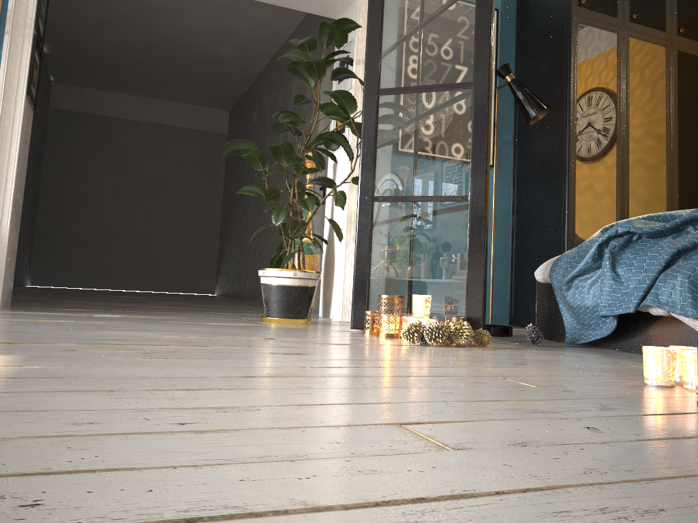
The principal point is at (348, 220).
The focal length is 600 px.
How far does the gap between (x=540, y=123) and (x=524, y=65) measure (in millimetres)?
531

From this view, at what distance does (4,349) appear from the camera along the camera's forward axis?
156 cm

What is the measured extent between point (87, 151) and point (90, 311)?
6336 mm

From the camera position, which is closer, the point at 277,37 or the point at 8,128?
the point at 8,128

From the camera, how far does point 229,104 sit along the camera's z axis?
31.2ft

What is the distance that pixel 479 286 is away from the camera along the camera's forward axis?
9.05 feet

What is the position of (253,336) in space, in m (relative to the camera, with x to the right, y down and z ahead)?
(-0.37, 0.45, 2.36)

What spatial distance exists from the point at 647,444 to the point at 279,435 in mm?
545

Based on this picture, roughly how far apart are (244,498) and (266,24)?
21.1 ft

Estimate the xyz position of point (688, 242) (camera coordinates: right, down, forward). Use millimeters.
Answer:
(1357, 90, 2409)

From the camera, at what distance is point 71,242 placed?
8.84 m

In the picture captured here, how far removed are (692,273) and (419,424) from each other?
1.76m

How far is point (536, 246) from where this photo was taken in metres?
4.26

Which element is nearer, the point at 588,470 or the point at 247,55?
the point at 588,470

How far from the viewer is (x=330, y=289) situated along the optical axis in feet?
13.6

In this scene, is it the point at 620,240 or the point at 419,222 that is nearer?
the point at 620,240

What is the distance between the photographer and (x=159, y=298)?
6238mm

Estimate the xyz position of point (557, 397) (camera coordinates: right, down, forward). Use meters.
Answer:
(0.44, 0.38, 1.28)

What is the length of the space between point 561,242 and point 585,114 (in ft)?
2.95

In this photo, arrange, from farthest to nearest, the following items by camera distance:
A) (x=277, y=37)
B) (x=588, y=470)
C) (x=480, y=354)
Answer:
(x=277, y=37) > (x=480, y=354) > (x=588, y=470)

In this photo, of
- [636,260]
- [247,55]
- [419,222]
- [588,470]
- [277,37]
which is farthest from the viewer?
[247,55]

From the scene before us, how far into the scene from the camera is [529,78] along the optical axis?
4505 millimetres

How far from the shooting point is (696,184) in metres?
4.47
